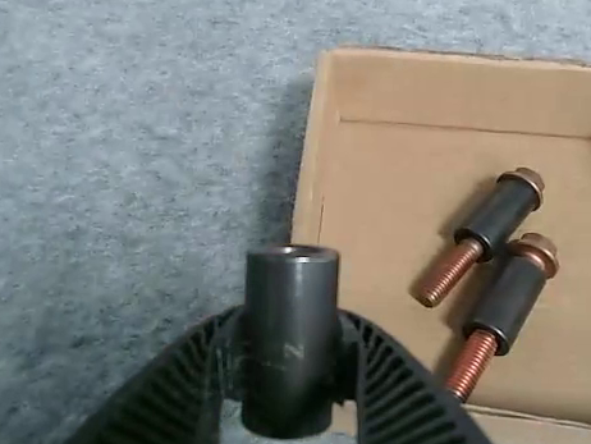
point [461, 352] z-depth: 7.9 in
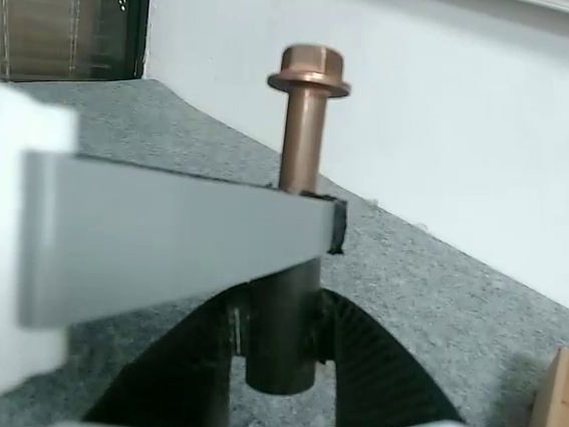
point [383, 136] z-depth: 19.6 in
